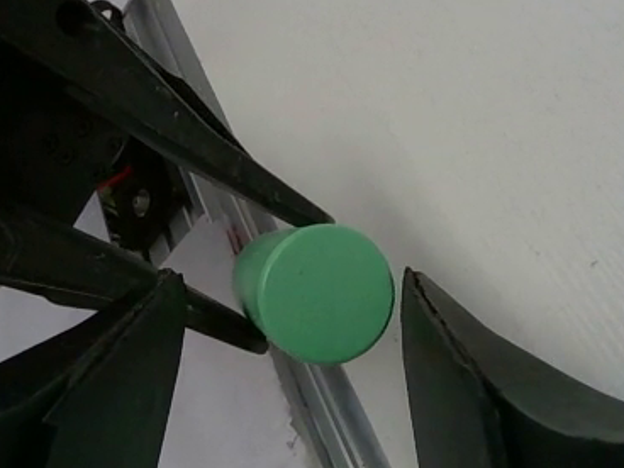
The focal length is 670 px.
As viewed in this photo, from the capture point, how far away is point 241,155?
16.5 cm

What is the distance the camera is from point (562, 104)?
273 mm

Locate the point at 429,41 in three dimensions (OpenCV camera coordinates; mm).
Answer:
(59, -96, 328)

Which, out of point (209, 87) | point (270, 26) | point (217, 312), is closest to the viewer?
point (217, 312)

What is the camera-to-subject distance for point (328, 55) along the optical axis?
0.38 metres

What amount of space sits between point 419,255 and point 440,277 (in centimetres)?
1.6

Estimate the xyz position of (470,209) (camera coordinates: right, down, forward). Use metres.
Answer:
(0.072, -0.011, 0.299)

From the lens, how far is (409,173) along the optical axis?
0.33m

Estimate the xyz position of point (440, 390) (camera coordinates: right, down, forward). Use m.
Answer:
(0.020, 0.024, 0.102)

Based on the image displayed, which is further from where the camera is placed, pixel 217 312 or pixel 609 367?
pixel 609 367

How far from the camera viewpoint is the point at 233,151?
16.4 cm

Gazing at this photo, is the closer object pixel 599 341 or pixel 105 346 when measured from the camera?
pixel 105 346

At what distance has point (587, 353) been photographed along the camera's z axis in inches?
9.97

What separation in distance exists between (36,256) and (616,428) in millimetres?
128

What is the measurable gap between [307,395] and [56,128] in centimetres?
21.9

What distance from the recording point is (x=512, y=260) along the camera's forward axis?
28.1cm

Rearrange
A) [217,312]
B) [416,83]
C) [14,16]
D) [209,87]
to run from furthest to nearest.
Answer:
[209,87] > [416,83] > [217,312] > [14,16]

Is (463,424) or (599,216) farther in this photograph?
(599,216)

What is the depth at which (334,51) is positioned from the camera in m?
0.38

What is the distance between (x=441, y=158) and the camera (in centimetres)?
31.4

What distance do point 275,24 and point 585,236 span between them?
9.73 inches

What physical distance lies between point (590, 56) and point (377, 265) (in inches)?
6.99

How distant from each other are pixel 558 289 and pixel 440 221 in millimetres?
66
